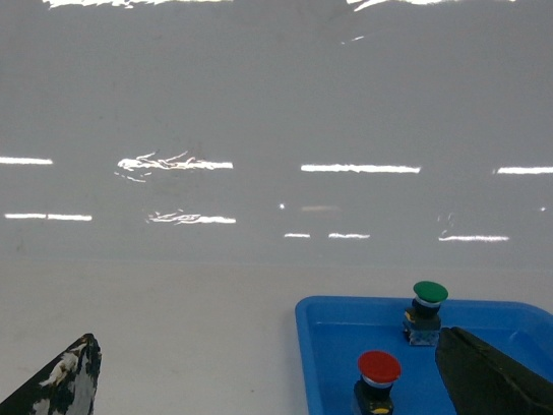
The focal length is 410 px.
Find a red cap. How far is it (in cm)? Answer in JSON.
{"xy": [380, 366], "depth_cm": 37.7}
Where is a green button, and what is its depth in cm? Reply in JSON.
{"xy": [432, 292], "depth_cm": 48.6}
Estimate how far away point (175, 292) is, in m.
0.63
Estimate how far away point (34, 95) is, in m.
0.68
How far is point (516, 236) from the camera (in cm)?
70.5
